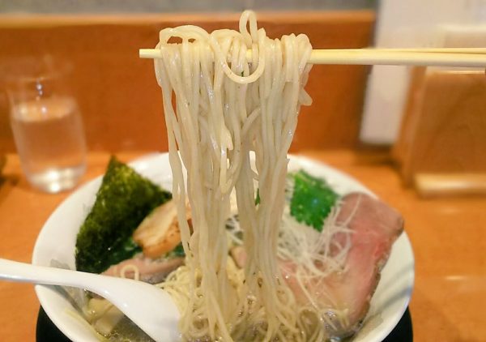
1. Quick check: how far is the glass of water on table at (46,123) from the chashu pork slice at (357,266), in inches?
About 9.7 in.
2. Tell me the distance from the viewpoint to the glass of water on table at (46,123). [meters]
About 0.535 m from the camera.
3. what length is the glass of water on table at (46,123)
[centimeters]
Probably 9.8 cm.
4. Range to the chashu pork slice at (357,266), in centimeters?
44.9 cm from the camera.
